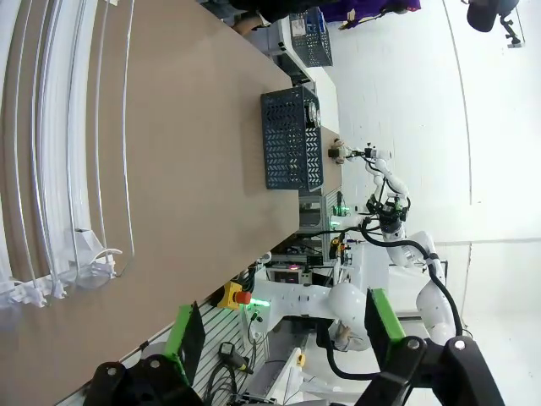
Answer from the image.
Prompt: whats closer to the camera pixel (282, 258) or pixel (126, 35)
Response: pixel (126, 35)

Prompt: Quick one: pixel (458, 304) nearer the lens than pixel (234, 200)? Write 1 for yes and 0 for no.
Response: 0

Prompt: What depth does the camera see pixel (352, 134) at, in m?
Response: approximately 4.14 m

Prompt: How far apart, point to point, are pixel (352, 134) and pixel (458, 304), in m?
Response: approximately 2.93 m

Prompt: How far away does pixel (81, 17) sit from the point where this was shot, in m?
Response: approximately 0.27 m

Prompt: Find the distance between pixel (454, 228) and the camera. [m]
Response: approximately 3.69 m

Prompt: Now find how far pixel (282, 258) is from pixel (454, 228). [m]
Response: approximately 2.55 m

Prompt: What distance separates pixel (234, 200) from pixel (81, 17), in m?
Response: approximately 0.49 m

